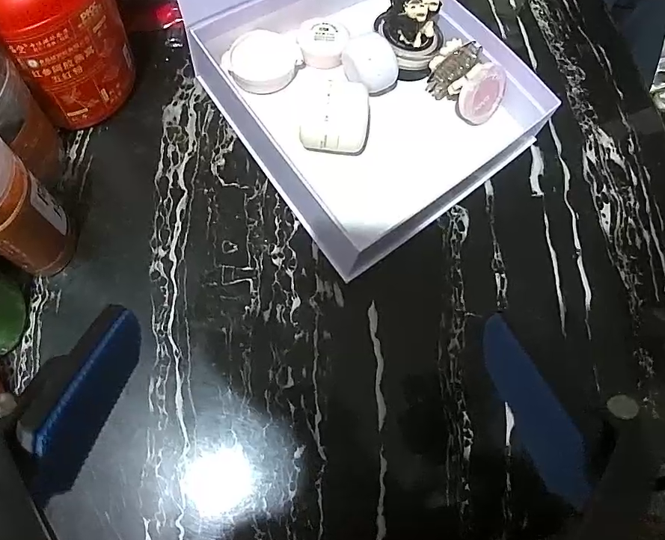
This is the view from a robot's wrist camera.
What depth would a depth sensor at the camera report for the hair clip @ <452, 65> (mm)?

331 mm.

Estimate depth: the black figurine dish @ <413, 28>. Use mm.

319 mm.

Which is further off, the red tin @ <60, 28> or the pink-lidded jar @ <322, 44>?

The pink-lidded jar.

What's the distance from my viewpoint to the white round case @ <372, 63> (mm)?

316 mm.

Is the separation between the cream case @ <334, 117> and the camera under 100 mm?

No.

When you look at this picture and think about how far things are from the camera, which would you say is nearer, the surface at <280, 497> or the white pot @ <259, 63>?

The surface at <280, 497>.

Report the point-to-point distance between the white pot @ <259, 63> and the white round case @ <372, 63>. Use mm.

90 mm.

